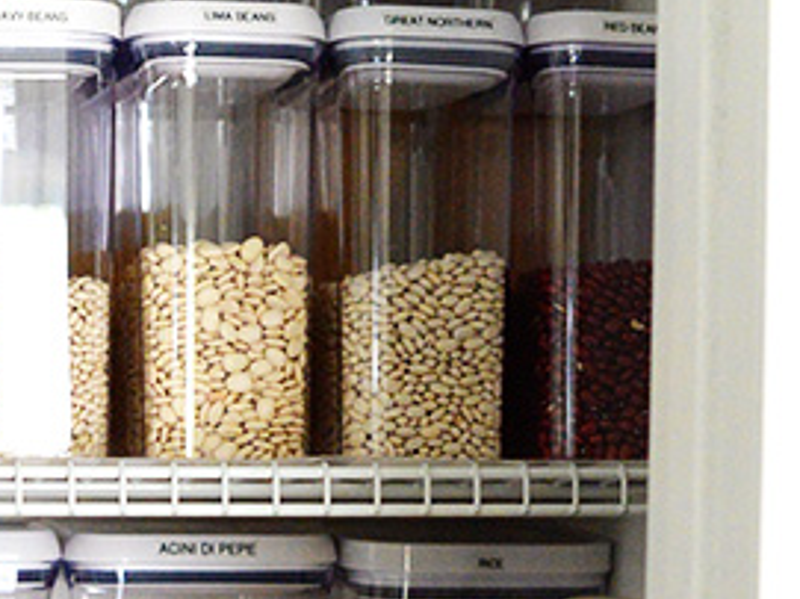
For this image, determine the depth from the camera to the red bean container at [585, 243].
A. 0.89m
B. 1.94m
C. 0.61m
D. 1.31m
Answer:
B. 1.94m
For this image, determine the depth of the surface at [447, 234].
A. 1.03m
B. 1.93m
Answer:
B. 1.93m
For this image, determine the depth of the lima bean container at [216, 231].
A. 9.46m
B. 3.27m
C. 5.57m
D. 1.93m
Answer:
D. 1.93m
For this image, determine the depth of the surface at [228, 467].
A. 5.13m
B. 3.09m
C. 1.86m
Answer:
C. 1.86m
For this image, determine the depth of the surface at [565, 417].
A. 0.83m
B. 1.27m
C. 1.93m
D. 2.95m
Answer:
C. 1.93m
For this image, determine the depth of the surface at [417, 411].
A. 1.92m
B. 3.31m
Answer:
A. 1.92m
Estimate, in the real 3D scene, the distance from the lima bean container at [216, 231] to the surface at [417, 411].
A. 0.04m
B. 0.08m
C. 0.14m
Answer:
C. 0.14m
